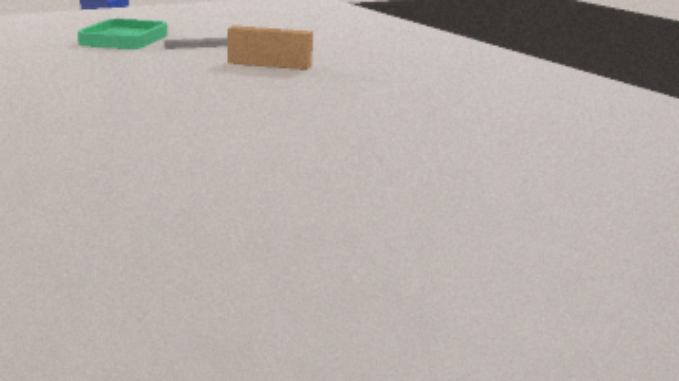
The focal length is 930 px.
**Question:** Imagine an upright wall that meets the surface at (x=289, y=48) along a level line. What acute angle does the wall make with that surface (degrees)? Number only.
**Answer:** 0

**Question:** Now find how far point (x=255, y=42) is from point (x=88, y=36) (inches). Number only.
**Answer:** 6.6

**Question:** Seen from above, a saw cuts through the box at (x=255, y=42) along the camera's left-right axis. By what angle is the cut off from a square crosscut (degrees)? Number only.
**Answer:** 76

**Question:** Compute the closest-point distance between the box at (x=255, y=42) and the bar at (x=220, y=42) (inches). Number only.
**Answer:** 2.3

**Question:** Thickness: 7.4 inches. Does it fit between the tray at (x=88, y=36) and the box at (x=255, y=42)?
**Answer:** nope

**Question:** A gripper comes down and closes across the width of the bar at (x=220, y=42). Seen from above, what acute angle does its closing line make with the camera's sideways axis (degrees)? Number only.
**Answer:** 70

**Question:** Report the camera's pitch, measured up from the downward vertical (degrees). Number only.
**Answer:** 70

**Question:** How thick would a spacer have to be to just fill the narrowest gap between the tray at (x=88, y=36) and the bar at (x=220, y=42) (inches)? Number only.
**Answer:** 0.6

